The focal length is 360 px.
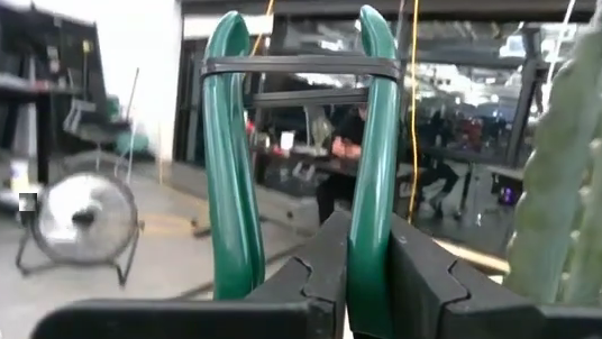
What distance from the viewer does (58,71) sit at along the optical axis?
2.811 m

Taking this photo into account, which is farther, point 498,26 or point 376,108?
point 498,26

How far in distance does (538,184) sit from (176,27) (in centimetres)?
499.9

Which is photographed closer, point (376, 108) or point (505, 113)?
point (376, 108)

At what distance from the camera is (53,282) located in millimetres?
2019

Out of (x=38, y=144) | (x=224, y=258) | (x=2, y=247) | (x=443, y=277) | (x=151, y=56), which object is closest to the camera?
(x=443, y=277)

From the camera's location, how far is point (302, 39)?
3743 millimetres

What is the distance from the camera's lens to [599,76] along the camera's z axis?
21.5 centimetres

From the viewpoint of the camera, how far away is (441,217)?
11.528 feet

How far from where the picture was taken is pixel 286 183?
156.08 inches

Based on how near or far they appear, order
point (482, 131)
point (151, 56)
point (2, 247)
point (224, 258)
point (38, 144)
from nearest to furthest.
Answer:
1. point (224, 258)
2. point (2, 247)
3. point (38, 144)
4. point (482, 131)
5. point (151, 56)

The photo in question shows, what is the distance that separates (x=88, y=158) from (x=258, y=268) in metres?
4.522

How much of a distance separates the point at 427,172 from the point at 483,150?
55.3 centimetres

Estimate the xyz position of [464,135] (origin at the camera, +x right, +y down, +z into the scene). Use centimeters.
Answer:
(155.2, -32.5, 333.2)

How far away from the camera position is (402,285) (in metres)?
0.079

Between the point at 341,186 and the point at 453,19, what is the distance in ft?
6.273

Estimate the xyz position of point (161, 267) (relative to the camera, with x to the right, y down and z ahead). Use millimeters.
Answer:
(-846, 598, 2280)

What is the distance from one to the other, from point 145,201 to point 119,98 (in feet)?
4.933

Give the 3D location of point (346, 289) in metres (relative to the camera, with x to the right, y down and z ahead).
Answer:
(0.011, 0.028, 0.085)

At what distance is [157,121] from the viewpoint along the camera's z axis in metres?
4.649

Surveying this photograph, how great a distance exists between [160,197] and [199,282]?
1.698 metres

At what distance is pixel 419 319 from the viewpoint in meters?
0.070

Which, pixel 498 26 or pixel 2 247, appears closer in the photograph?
pixel 2 247
